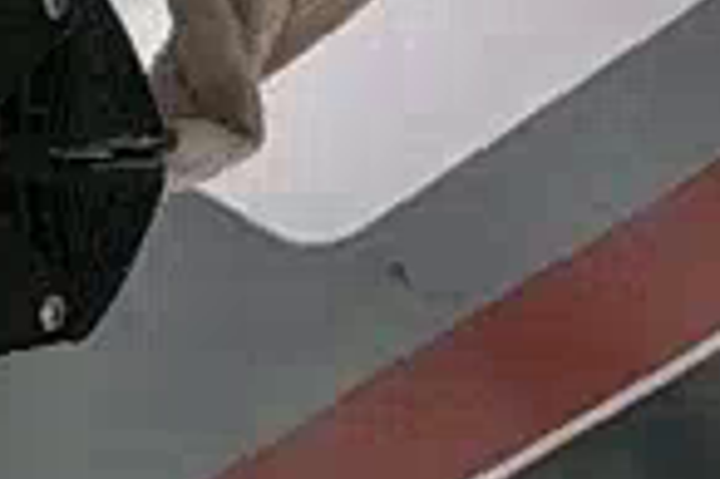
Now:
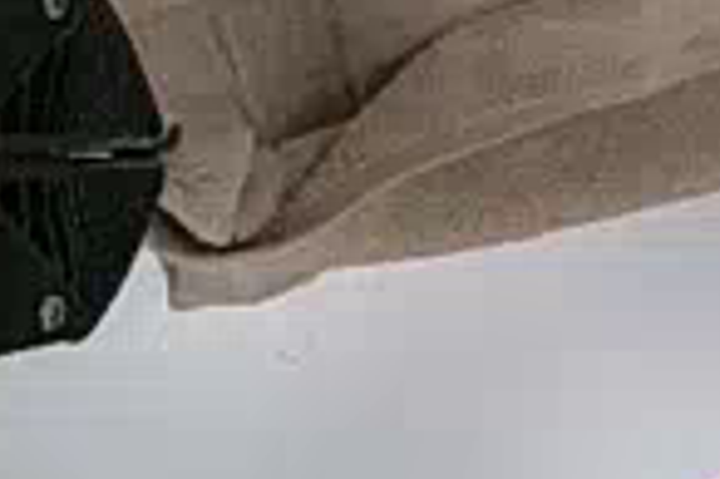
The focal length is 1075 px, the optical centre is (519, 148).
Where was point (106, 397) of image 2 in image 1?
out of view
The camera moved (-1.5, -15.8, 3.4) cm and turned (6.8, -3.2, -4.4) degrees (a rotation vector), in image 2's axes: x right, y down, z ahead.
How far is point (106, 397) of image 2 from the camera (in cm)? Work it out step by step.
In image 1: out of view, so can't triangulate
Estimated depth ≈ 38.3 cm
